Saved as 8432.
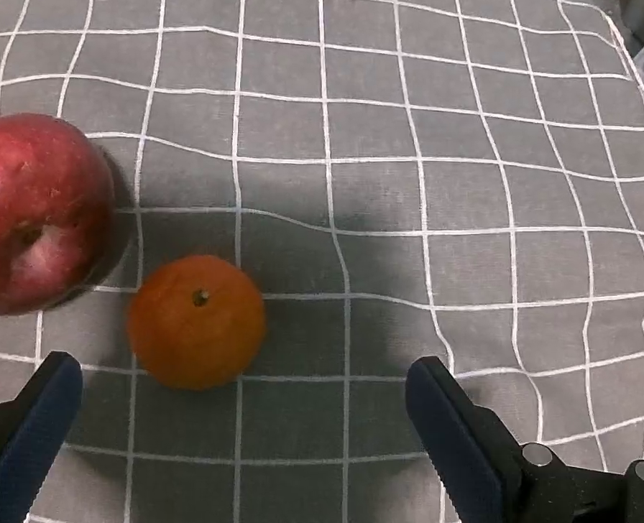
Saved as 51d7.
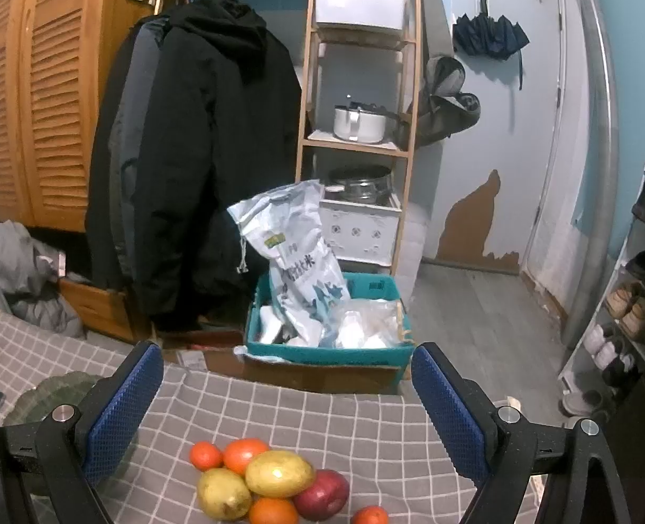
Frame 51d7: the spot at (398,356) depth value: 649 millimetres
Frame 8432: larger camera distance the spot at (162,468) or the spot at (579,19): the spot at (579,19)
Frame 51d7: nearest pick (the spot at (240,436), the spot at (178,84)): the spot at (240,436)
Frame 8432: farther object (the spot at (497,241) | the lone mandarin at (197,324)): the spot at (497,241)
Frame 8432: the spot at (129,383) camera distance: 151 millimetres
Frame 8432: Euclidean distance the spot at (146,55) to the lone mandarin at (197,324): 135 millimetres
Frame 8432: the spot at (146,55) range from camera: 180 millimetres
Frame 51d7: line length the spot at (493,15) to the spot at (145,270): 1814 millimetres
